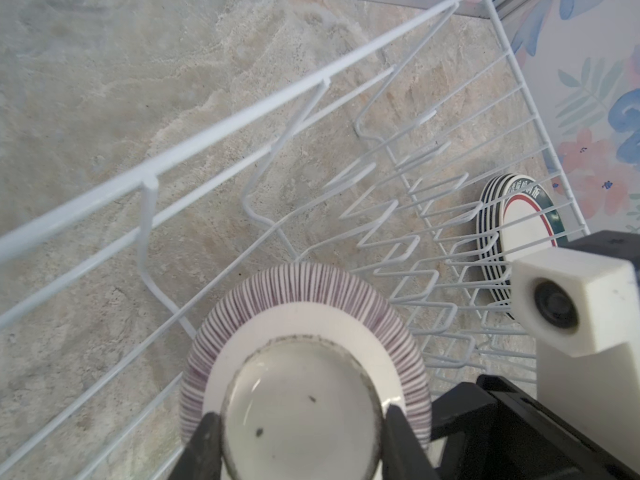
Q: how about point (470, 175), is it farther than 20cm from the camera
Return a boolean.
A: true
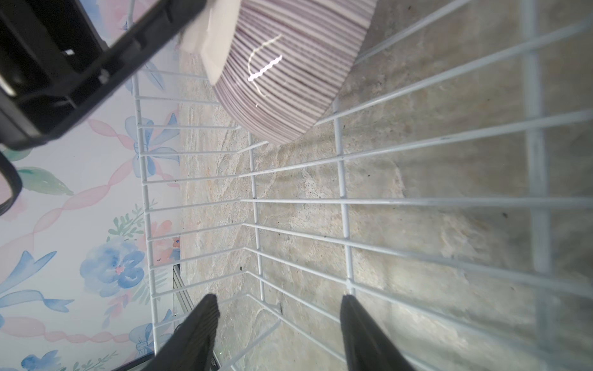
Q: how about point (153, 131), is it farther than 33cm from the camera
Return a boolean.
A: true
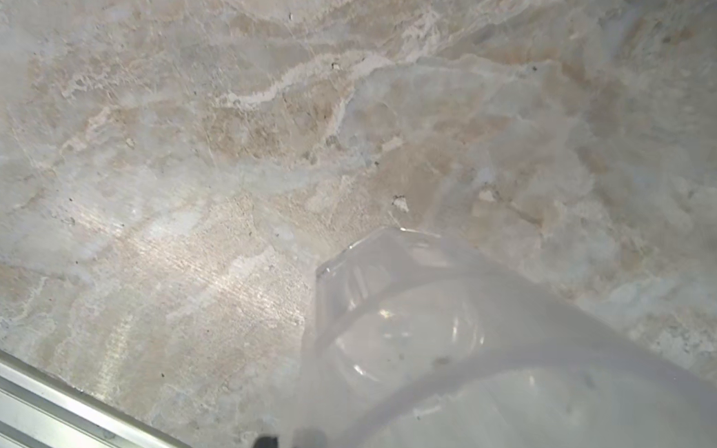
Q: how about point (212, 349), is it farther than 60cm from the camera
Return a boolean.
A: false
